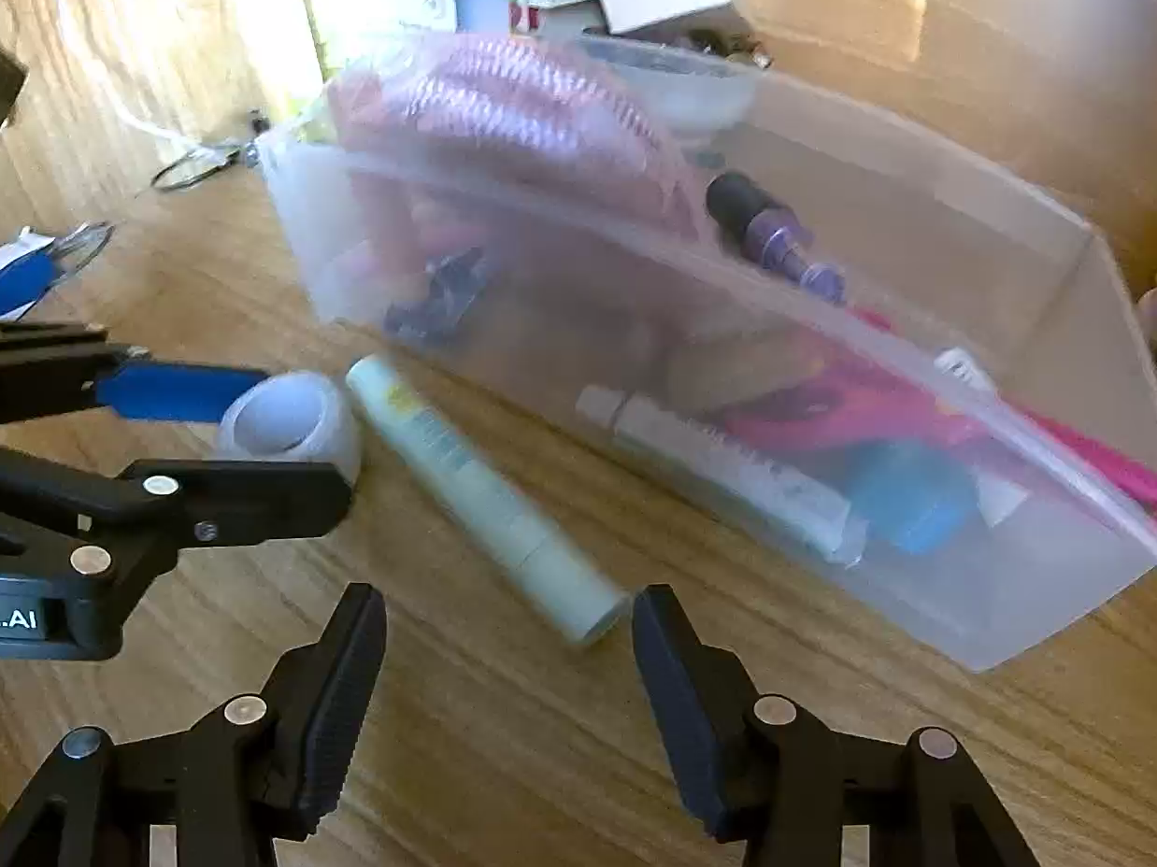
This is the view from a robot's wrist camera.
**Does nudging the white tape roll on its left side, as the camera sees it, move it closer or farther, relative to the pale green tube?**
closer

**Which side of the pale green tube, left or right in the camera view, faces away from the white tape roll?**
right

